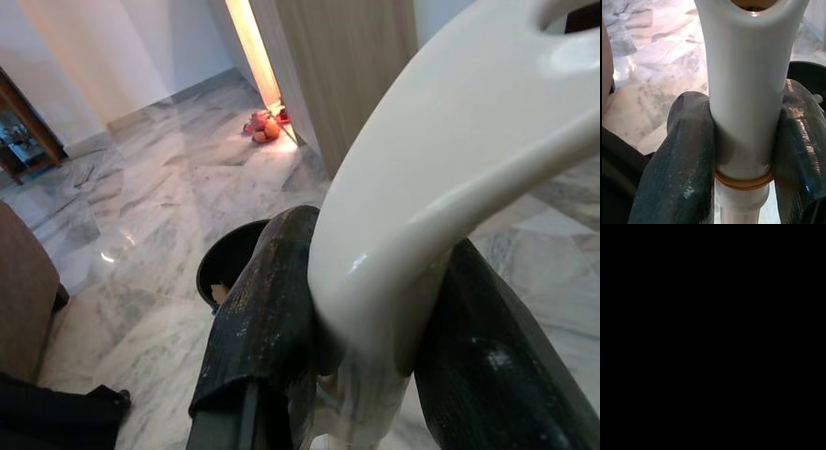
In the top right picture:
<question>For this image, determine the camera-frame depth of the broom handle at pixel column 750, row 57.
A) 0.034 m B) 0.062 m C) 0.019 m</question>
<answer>B) 0.062 m</answer>
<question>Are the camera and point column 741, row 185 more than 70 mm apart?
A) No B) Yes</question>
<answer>B) Yes</answer>
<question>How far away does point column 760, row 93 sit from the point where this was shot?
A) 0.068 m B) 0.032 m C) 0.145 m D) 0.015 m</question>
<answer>A) 0.068 m</answer>
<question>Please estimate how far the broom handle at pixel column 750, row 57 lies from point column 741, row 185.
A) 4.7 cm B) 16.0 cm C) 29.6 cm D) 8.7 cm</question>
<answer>A) 4.7 cm</answer>
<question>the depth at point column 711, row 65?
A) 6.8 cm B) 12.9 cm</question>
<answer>A) 6.8 cm</answer>
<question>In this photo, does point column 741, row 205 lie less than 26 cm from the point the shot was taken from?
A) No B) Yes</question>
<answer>B) Yes</answer>
